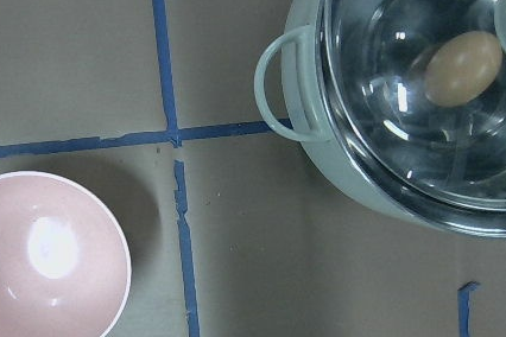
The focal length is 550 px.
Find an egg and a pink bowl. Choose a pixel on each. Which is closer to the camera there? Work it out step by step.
Egg: pixel (465, 65), depth ~ 38.3 cm
Pink bowl: pixel (31, 258), depth ~ 46.9 cm
Compare the depths: 38.3 < 46.9
Answer: egg
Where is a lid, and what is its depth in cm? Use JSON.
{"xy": [446, 44], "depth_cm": 40.0}
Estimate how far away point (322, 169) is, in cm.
41.6
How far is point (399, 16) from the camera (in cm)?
40.4
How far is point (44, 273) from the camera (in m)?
0.471
